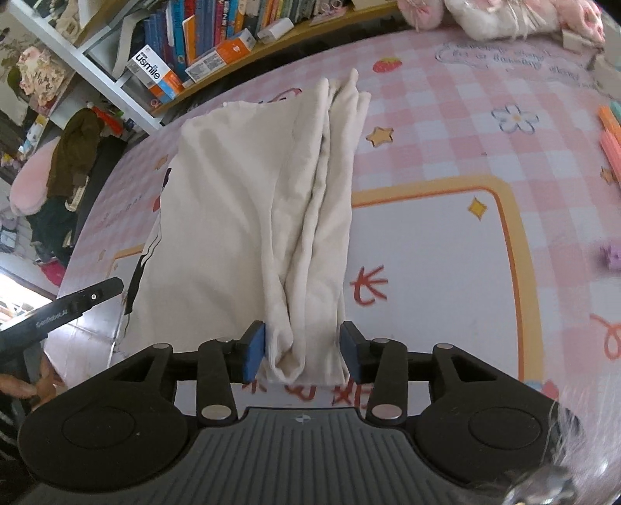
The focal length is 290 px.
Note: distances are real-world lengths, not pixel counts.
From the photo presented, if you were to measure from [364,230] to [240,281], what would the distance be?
0.093 m

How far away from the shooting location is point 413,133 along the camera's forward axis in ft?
0.712

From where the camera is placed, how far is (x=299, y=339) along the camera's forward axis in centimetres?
13.6

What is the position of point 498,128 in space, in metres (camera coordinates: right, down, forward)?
(0.162, -0.106, 0.178)

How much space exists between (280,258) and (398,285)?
75mm

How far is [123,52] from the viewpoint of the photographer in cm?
42.4

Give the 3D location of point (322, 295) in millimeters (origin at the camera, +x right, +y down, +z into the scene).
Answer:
(11, 19, 147)

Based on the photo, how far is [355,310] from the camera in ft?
0.587

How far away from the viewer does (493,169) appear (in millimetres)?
169

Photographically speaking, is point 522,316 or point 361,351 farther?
point 522,316

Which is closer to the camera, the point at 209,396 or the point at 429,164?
the point at 209,396

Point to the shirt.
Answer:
(232, 202)

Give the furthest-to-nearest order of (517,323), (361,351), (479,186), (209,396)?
(479,186), (517,323), (361,351), (209,396)

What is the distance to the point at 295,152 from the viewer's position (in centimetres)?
21.8

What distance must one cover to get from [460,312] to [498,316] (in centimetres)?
2.3

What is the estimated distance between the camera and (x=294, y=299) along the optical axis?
144 mm

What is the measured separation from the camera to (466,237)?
16.1cm

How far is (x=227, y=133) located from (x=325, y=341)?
252 mm
